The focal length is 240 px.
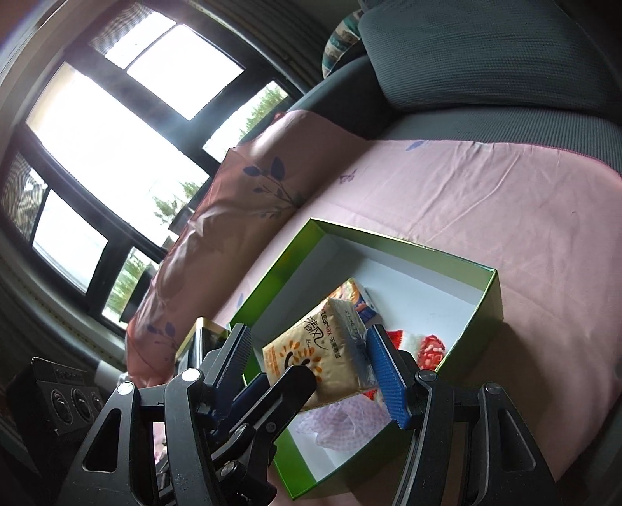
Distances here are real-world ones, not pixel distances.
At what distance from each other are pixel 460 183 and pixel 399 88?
0.385 m

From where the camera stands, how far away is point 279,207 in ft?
1.927

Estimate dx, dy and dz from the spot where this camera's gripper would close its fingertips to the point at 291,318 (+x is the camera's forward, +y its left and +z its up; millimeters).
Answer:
(212, 27, -39)

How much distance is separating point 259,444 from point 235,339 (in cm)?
4.7

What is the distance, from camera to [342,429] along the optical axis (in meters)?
0.157

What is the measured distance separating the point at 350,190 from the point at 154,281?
63.3cm

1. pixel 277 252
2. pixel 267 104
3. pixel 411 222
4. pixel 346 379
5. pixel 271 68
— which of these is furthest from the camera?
pixel 267 104

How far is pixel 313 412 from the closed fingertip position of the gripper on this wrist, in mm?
103

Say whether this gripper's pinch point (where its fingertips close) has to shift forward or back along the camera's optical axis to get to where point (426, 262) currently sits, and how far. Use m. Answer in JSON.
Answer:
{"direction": "forward", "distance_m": 0.049}

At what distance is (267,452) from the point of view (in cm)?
7.1

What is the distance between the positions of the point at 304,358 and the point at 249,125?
137.4 centimetres

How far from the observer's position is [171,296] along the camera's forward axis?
616mm

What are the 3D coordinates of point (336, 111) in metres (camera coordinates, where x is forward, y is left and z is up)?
(0.552, -0.074, 0.419)

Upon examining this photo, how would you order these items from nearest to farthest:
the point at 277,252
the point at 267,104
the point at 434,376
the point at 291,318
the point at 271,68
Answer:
the point at 434,376 → the point at 291,318 → the point at 277,252 → the point at 271,68 → the point at 267,104

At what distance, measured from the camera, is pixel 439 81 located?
1.110ft

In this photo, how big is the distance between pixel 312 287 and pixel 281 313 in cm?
6.1

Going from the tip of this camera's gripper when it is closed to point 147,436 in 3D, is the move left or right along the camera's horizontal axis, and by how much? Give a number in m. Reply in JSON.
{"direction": "left", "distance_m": 0.058}

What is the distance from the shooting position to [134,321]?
65.8cm

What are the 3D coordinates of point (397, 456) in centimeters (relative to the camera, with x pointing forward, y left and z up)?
(12.9, -6.7, -14.3)

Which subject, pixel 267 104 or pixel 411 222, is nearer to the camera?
pixel 411 222

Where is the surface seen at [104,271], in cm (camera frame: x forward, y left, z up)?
(103.0, 120.5, -3.2)

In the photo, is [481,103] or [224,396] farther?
[481,103]

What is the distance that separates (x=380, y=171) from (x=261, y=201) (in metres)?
0.305

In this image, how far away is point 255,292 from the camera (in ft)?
1.077

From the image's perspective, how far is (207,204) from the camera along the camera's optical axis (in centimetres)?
62.8

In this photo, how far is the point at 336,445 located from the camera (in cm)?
15.2

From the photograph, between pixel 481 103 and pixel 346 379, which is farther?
pixel 481 103
